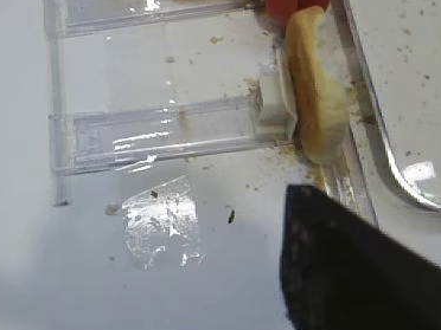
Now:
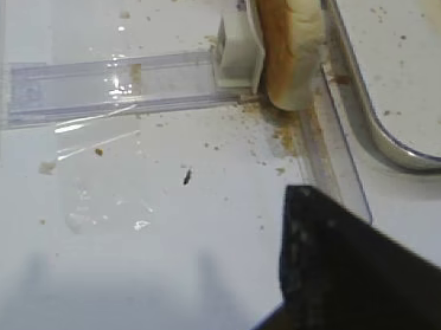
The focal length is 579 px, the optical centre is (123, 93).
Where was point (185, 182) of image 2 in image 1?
[230, 221]
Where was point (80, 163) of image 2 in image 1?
[138, 205]
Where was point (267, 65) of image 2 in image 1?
[299, 126]
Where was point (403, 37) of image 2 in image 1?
[427, 76]
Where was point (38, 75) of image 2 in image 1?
[97, 122]
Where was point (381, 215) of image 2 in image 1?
hidden
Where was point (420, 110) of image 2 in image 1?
[438, 150]
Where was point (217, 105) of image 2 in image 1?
[256, 147]
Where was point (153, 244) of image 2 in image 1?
[204, 278]
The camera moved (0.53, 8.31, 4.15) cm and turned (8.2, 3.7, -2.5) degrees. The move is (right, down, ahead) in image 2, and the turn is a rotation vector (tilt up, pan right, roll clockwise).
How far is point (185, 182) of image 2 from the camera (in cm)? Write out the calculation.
Same point in image 1: (230, 221)
Lens distortion: small
With the camera's turn undone = (230, 221) rotated by (-8.2, -3.7, 2.5) degrees = (188, 314)
Parallax in y = 314 - 182 = 132 px
Pixels from centre = 314 - 93 = 221 px
Depth = (focal length * move down - pixels from centre * move ahead) / parallax = (579 * 8.31 - 221 * 4.15) / 132 = (4811.49 - 917.15) / 132 = 3894.34 / 132 = 29.5 cm
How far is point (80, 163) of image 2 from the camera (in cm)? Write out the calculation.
Same point in image 1: (138, 205)
Lens distortion: small
With the camera's turn undone = (138, 205) rotated by (-8.2, -3.7, 2.5) degrees = (93, 294)
Parallax in y = 294 - 163 = 131 px
Pixels from centre = 294 - 93 = 201 px
Depth = (focal length * move down - pixels from centre * move ahead) / parallax = (579 * 8.31 - 201 * 4.15) / 131 = (4811.49 - 834.15) / 131 = 3977.34 / 131 = 30.4 cm
